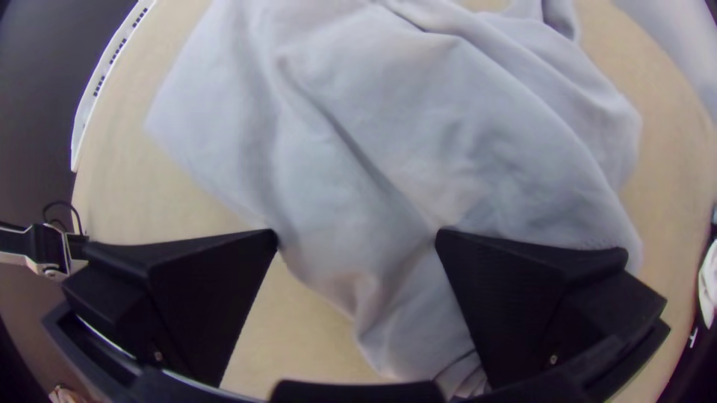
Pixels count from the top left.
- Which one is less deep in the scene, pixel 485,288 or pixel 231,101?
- Pixel 485,288
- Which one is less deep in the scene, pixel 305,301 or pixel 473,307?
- Pixel 473,307
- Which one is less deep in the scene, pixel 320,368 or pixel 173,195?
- Pixel 320,368
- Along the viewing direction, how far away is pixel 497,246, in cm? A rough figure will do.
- Approximately 7 centimeters
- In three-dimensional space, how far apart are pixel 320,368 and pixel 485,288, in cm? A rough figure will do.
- Approximately 13 centimeters
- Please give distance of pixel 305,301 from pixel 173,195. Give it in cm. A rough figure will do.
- Approximately 15 centimeters
